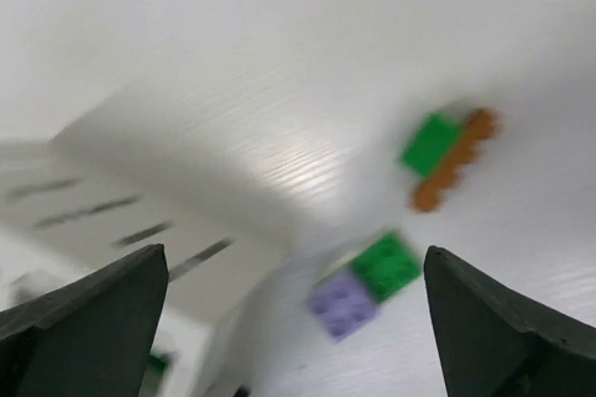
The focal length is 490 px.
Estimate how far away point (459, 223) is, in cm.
28.3
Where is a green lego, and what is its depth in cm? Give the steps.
Pixel: (388, 265)
Endpoints: (371, 246), (402, 287)
Size in pixels = √((402 - 371)² + (287 - 246)²) = 51 px
True size ≈ 3.1 cm
Depth = focal length · true size / size in pixels = 490 · 3.1 / 51 = 29.8 cm
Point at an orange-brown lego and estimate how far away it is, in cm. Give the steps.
Pixel: (481, 125)
Endpoints: (419, 211), (492, 111)
Size in pixels = √((492 - 419)² + (211 - 111)²) = 124 px
True size ≈ 6.4 cm
Depth = focal length · true size / size in pixels = 490 · 6.4 / 124 = 25.3 cm
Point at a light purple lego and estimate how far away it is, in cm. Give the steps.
Pixel: (341, 304)
Endpoints: (324, 280), (358, 328)
Size in pixels = √((358 - 324)² + (328 - 280)²) = 59 px
True size ≈ 3.4 cm
Depth = focal length · true size / size in pixels = 490 · 3.4 / 59 = 28.2 cm
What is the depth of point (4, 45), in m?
0.332
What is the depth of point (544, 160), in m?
0.268
